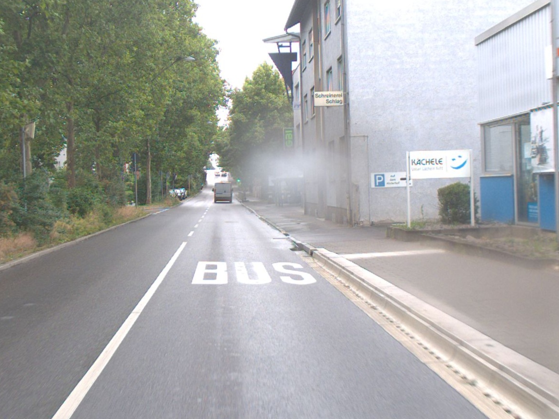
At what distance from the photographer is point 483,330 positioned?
7.56 m

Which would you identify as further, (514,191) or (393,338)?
(514,191)

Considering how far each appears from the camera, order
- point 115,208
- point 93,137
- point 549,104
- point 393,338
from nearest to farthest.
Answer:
point 393,338 → point 549,104 → point 115,208 → point 93,137

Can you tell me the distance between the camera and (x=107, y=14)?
1052 inches

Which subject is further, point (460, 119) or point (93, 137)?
point (93, 137)

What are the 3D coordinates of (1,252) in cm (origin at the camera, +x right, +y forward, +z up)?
(-594, 1633, -87)

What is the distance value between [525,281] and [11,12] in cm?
1619

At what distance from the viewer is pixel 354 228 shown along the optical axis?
86.5 feet

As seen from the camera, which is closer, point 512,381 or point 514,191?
point 512,381

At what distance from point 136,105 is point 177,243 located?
2356cm

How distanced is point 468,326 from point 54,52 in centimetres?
1836

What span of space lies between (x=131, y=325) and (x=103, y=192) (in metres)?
28.7

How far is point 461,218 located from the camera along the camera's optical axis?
72.5 feet

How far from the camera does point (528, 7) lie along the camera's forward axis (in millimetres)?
19186

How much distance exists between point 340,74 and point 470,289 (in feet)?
69.3

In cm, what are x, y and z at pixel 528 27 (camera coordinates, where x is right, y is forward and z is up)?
(614, 1936, 429)

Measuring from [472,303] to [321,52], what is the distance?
26541 millimetres

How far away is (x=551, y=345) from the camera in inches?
266

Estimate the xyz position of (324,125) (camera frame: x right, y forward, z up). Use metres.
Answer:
(2.01, 34.63, 3.59)

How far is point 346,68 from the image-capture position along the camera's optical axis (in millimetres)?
28308

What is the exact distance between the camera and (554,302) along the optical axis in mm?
8712

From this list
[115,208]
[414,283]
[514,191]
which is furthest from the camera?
[115,208]

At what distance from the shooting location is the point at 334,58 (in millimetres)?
31081
